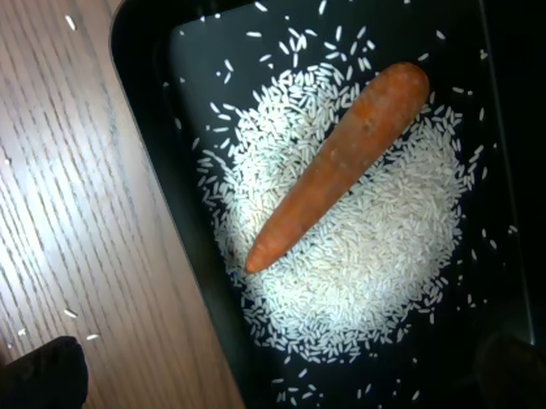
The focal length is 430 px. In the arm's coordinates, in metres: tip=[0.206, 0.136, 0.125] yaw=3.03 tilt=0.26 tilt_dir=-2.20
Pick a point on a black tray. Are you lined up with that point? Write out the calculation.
Black tray: at (153, 128)
Spot straight below the gripper: (244, 213)
Offset right in the picture ≈ -0.042 m
Offset up in the picture ≈ 0.045 m
Picture right, in the arm's axes = (cos(yaw), sin(yaw)) = (cos(3.03), sin(3.03)) = (-0.994, 0.111)
Picture up, in the arm's axes = (-sin(yaw), cos(yaw)) = (-0.111, -0.994)
Move = offset right · picture right + offset up · picture up = -0.042 · (-0.994, 0.111) + 0.045 · (-0.111, -0.994) = (0.037, -0.049) m
Target = tip + move = (0.206, 0.136) + (0.037, -0.049) = (0.243, 0.087) m
Length of the move = √(0.037² + (-0.049)²) = 0.061 m
Lined up (within 0.02 m)? 0.061 ≥ 0.02, so no
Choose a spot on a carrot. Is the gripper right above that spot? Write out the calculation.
Carrot: at (335, 168)
Spot straight below the gripper: (244, 213)
Offset right in the picture ≈ 0.042 m
Offset up in the picture ≈ 0.027 m
Picture right, in the arm's axes = (cos(yaw), sin(yaw)) = (cos(3.03), sin(3.03)) = (-0.994, 0.111)
Picture up, in the arm's axes = (-sin(yaw), cos(yaw)) = (-0.111, -0.994)
Move = offset right · picture right + offset up · picture up = 0.042 · (-0.994, 0.111) + 0.027 · (-0.111, -0.994) = (-0.045, -0.022) m
Target = tip + move = (0.206, 0.136) + (-0.045, -0.022) = (0.161, 0.114) m
Length of the move = √((-0.045)² + (-0.022)²) = 0.050 m
Lined up (within 0.02 m)? 0.050 ≥ 0.02, so no
